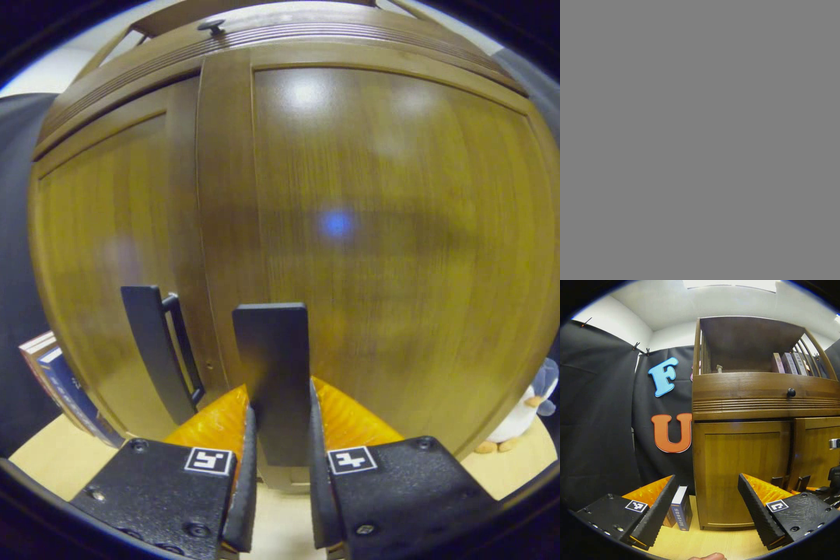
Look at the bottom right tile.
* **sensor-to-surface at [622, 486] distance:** 24.4 in.
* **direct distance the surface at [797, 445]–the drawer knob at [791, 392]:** 6.4 in.
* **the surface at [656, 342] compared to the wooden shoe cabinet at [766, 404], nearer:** The wooden shoe cabinet at [766, 404].
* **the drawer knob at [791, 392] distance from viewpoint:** 10.0 in.
